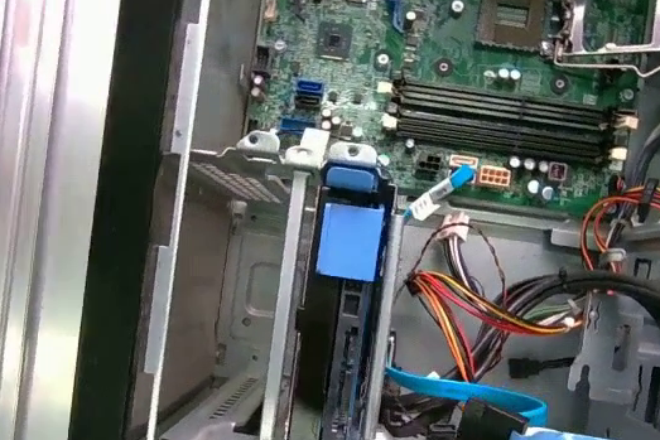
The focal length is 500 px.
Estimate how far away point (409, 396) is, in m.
0.271
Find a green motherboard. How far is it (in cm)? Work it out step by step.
Pixel: (449, 43)
Edge pixels: (255, 64), (634, 100)
Size in the image = √((634 - 255)² + (100 - 64)²) = 381 px
Physical size ≈ 24.3 cm
Distance = focal length · physical size / size in the image = 500 · 24.3 / 381 = 31.9 cm
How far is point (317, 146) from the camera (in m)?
0.261
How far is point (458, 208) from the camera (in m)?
0.330
